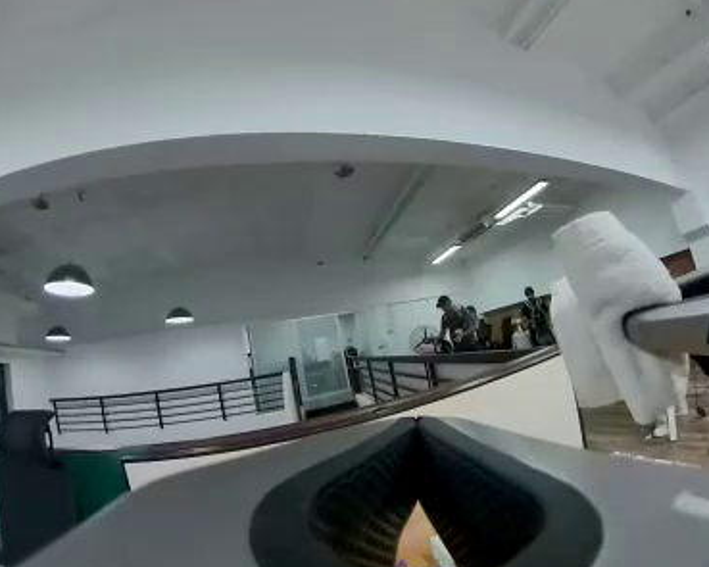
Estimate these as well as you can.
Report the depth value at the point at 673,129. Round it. 203 cm
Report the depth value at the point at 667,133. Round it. 210 cm
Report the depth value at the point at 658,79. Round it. 174 cm
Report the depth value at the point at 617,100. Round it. 192 cm
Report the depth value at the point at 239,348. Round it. 528 cm
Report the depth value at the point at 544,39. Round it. 169 cm
